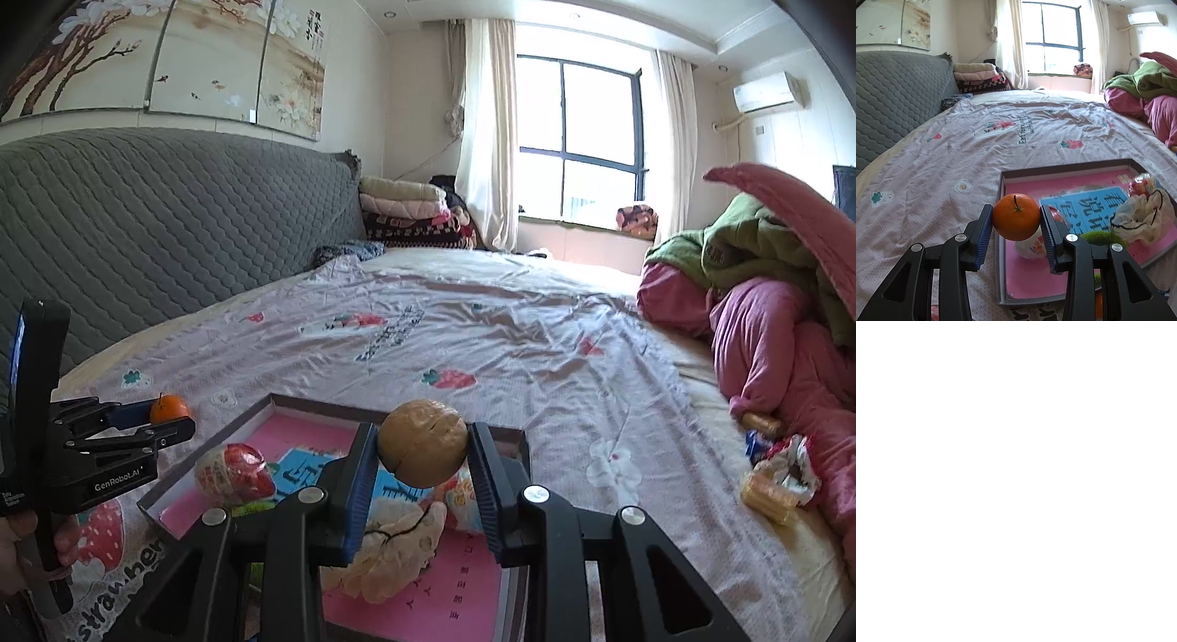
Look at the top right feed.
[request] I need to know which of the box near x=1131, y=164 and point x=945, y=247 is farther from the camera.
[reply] the box near x=1131, y=164
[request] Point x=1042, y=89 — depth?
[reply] about 94.5 in
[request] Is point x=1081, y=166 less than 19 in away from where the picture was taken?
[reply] yes
